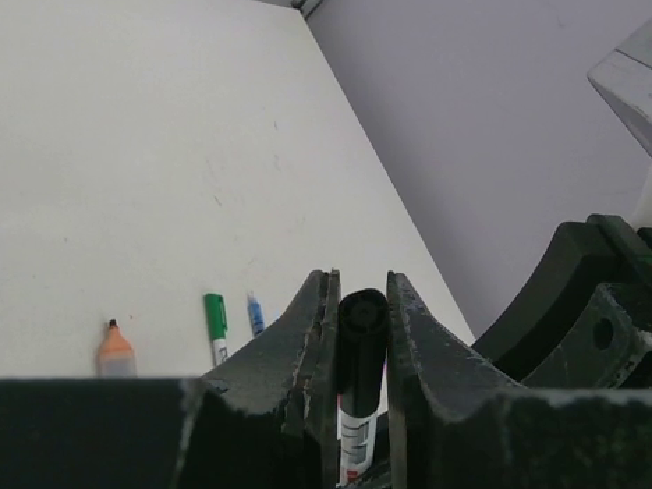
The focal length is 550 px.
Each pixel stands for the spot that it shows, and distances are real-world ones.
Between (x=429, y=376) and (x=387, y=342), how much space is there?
46mm

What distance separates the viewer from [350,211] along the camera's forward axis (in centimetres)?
66.2

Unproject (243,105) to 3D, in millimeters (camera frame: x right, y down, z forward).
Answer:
(-94, -159, 624)

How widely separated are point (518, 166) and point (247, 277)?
377 mm

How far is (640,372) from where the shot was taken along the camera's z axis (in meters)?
0.12

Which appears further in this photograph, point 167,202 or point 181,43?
point 181,43

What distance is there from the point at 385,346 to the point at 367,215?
55.5 centimetres

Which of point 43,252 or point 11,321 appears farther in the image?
point 43,252

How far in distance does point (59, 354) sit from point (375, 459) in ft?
0.96

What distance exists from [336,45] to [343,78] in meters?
0.05

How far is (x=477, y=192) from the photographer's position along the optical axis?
0.72 m

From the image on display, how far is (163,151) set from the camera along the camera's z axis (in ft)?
1.72

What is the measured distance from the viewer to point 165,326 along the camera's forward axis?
0.45 m

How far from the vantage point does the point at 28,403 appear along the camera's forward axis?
35mm

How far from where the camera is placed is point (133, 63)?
0.55 meters

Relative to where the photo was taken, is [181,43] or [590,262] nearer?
[590,262]

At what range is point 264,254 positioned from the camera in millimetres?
546

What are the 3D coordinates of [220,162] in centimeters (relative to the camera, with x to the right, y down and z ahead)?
(-10.7, -8.4, 56.3)

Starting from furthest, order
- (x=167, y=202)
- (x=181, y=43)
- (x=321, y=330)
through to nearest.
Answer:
(x=181, y=43) > (x=167, y=202) > (x=321, y=330)

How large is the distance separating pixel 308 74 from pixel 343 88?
0.352 feet

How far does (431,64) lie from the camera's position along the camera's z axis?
0.73m

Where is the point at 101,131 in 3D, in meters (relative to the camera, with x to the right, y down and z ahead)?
(-0.197, -0.100, 0.490)

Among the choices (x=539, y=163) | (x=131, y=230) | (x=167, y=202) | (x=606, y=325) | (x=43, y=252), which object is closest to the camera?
(x=606, y=325)
